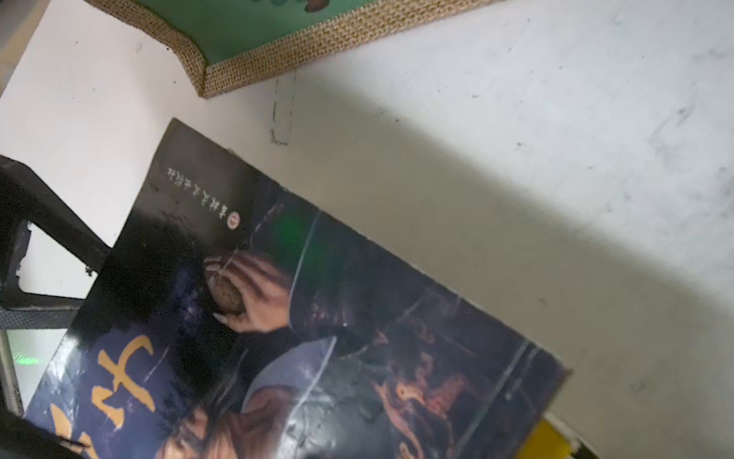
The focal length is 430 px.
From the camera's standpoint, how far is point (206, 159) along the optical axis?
0.15 m

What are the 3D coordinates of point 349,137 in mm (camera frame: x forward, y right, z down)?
(198, -9, -37)

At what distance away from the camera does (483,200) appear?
0.17 m

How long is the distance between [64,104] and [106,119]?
7.4cm

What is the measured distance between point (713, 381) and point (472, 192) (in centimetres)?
8.5

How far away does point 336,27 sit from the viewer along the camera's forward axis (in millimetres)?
213

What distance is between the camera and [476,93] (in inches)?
7.00

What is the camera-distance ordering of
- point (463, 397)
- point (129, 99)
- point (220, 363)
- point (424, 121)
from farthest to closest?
1. point (129, 99)
2. point (424, 121)
3. point (220, 363)
4. point (463, 397)

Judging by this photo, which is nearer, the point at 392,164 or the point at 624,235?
the point at 624,235

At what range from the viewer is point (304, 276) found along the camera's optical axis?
0.403 ft

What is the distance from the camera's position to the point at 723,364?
0.13m

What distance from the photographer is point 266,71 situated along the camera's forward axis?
0.23 m

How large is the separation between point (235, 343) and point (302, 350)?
24mm

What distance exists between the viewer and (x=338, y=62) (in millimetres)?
212

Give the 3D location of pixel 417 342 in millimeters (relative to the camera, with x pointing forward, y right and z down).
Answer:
(107, 12, 26)

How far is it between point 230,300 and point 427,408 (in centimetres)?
6.6

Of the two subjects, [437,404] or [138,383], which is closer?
[437,404]

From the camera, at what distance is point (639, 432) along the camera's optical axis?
5.14 inches

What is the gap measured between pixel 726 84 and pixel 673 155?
2.2 cm

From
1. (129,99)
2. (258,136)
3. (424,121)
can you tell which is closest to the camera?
(424,121)

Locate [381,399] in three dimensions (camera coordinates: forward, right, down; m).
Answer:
(0.106, 0.003, 0.040)

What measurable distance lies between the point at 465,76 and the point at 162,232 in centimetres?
12.8

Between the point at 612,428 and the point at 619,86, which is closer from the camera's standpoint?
the point at 612,428
